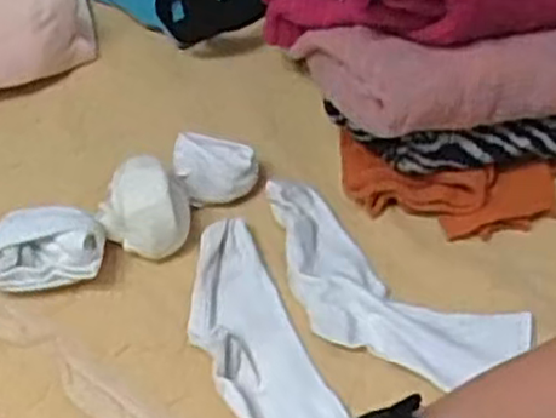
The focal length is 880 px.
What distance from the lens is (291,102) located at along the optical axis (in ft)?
2.77

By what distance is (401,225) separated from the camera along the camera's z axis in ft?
2.45

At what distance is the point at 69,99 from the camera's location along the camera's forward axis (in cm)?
86.9

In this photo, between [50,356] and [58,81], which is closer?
[50,356]

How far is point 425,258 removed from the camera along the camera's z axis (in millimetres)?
730

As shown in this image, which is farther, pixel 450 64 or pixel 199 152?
pixel 199 152

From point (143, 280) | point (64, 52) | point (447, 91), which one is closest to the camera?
point (447, 91)

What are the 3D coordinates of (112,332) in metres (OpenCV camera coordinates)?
(-0.128, 0.095, 0.690)

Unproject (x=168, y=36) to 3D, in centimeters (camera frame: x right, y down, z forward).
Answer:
(-11.2, -17.6, 89.6)

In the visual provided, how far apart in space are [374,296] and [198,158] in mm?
191

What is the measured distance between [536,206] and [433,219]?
8.7 cm

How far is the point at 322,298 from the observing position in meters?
0.69

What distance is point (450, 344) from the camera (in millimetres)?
664

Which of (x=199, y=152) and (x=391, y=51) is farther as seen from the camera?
(x=199, y=152)

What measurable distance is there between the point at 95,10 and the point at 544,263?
21.52 inches

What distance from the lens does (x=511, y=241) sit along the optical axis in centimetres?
73.7

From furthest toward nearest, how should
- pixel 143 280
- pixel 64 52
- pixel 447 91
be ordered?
pixel 64 52
pixel 143 280
pixel 447 91

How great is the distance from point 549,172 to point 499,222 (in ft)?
0.23

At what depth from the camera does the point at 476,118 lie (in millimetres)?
687

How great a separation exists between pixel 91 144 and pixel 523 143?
409 mm

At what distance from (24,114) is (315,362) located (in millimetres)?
390

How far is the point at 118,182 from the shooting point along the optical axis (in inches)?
28.92

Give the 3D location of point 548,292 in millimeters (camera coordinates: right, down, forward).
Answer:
(214, 66, 706)
